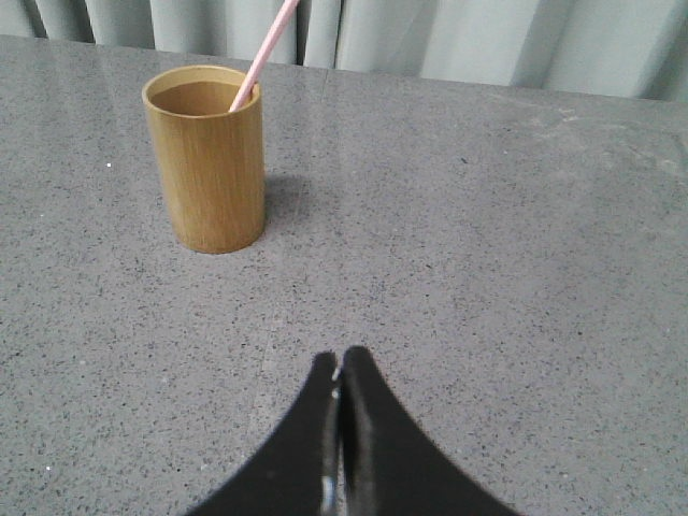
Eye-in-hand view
Operator: Measure the sideways offset of the holder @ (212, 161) from the jaws. Measure in cm. Answer in a sentence.
Robot: The arm's lateral step to align the jaws with the holder is 9.6 cm to the left.
Operator: Measure the sideways offset of the chopstick from the jaws. Measure in cm. Answer in a sentence.
Robot: The arm's lateral step to align the jaws with the chopstick is 6.0 cm to the left.
Operator: How far forward must the end effector still travel before its fingertips come level with the holder? Measure in cm. Answer in a sentence.
Robot: To be level with the holder, the gripper must still advance 27.3 cm.
Operator: How far should the end effector advance along its axis to be level with the chopstick? Measure in cm. Answer in a sentence.
Robot: Only counting the approach direction, the chopstick is forward of the fingertip plane by 31.1 cm.
